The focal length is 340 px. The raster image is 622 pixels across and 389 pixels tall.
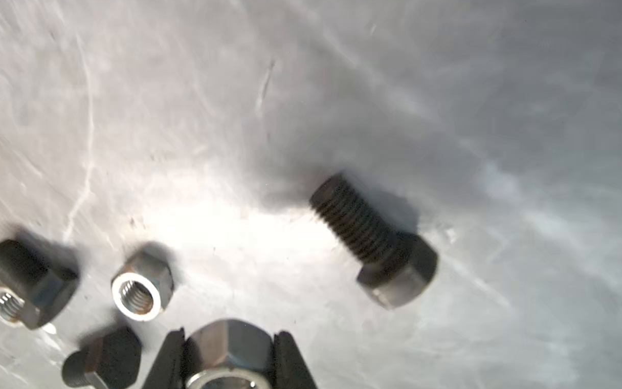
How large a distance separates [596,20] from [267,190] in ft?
0.348

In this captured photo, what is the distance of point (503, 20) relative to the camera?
4.38 inches

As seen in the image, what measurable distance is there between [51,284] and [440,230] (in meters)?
0.159

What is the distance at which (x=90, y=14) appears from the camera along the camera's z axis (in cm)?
10.7

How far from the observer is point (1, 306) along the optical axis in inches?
5.83

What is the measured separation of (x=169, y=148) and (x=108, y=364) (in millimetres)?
97

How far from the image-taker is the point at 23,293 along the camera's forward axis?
133 mm

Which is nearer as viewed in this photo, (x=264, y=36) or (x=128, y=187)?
(x=264, y=36)

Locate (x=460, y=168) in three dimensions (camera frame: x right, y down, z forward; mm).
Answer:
(47, -9, 129)

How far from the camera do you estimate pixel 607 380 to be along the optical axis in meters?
0.159

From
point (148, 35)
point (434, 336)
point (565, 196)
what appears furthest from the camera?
point (434, 336)

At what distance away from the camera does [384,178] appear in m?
0.130

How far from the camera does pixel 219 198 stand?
13.5cm

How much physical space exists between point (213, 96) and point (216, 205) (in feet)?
0.136

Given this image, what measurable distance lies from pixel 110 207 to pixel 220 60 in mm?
79

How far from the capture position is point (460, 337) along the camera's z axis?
6.09 inches

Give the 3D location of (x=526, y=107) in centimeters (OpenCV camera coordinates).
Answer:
(6.3, -2.6, 12.1)

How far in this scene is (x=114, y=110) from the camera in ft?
0.396

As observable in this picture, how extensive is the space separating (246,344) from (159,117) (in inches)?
3.25

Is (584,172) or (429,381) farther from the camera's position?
(429,381)

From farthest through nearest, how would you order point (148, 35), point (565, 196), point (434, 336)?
point (434, 336), point (565, 196), point (148, 35)

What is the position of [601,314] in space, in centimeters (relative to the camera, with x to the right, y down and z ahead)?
(9.4, 3.6, 14.8)

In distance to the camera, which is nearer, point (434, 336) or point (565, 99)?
point (565, 99)
